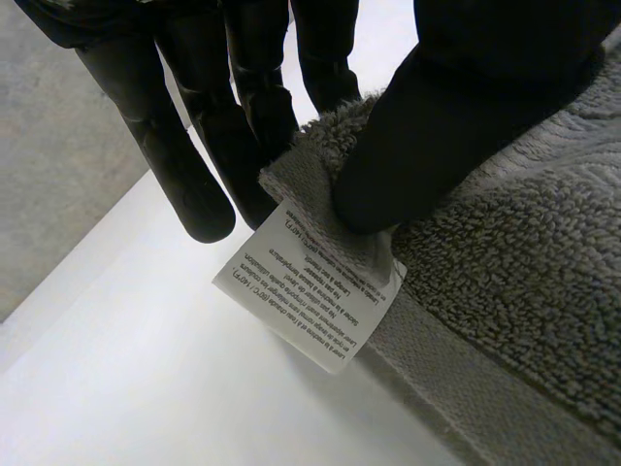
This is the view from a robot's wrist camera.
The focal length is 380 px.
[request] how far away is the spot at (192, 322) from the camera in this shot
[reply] 8.7 inches
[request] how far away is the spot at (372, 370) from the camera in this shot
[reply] 5.4 inches
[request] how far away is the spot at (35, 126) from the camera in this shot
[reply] 17.3 inches
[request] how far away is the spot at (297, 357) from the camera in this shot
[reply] 6.3 inches
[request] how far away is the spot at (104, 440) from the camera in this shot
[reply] 7.9 inches
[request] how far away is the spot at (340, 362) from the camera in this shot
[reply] 4.7 inches
